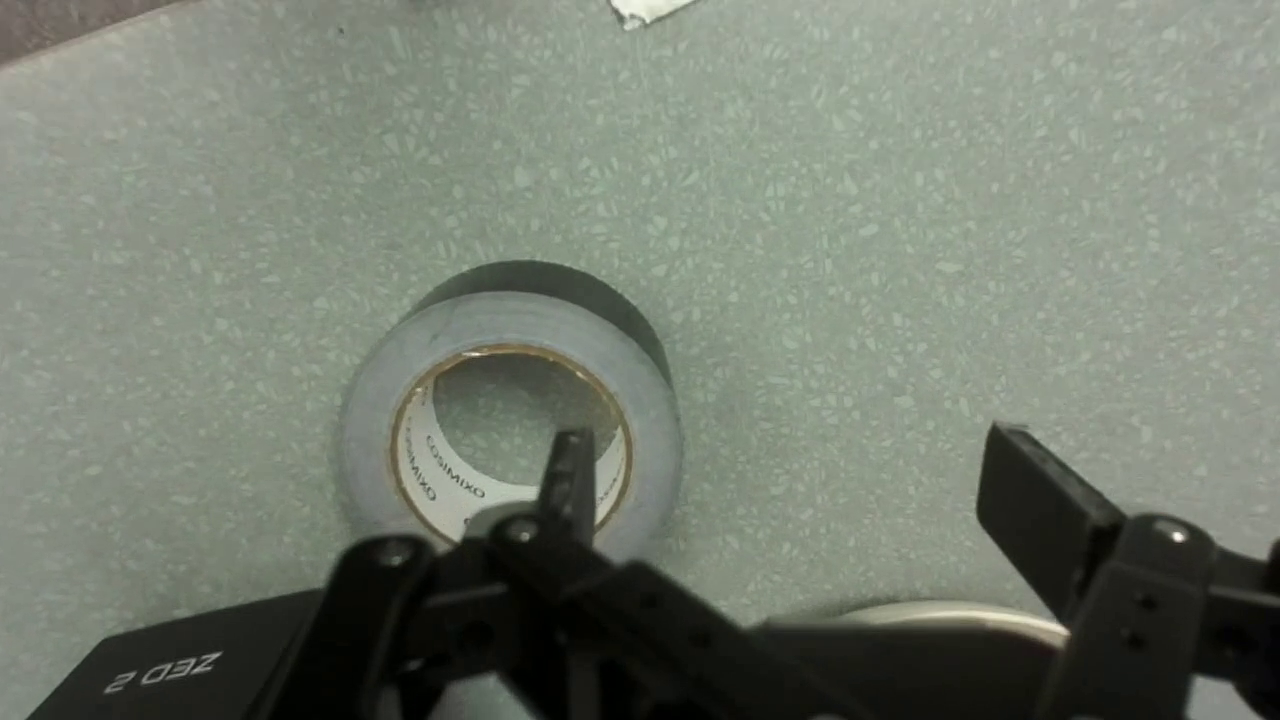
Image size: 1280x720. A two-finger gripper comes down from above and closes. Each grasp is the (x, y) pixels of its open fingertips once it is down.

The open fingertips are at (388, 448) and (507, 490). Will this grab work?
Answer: No

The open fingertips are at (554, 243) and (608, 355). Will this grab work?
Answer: No

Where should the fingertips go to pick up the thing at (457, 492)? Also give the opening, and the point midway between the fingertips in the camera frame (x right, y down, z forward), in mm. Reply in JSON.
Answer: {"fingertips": [[348, 340], [474, 388]], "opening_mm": 48, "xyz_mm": [-85, 1, 272]}

